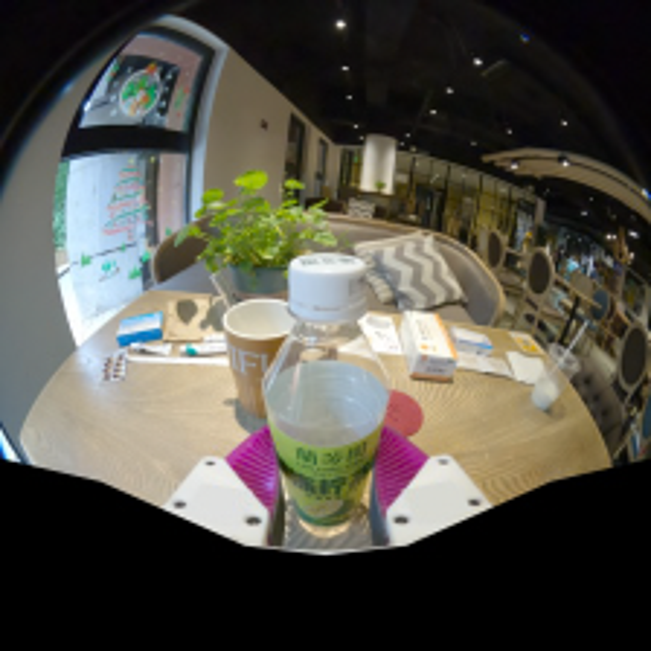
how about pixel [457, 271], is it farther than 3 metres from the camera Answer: no
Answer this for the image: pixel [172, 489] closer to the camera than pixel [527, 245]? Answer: yes
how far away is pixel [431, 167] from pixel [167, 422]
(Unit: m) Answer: 6.38 metres
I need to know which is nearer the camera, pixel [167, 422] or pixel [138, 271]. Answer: pixel [167, 422]
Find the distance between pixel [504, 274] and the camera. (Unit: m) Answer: 2.53 metres
